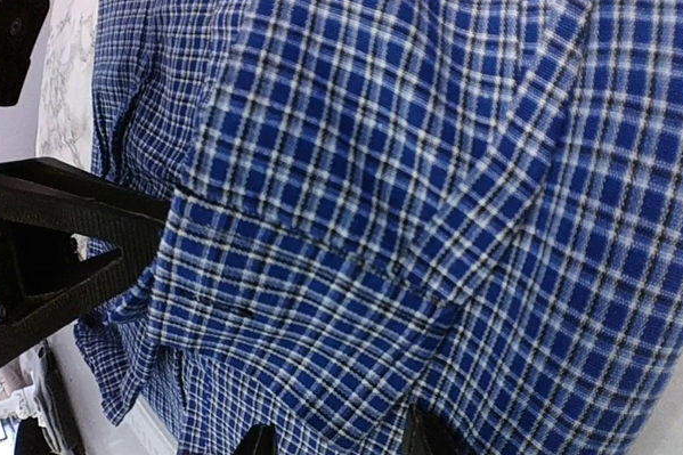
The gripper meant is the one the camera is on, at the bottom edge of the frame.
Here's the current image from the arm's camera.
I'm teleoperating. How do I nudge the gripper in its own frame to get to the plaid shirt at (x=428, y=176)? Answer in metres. right by 0.018 metres, then up by 0.067 metres, then forward by 0.009 metres
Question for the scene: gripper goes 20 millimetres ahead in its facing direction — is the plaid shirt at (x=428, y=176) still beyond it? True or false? false
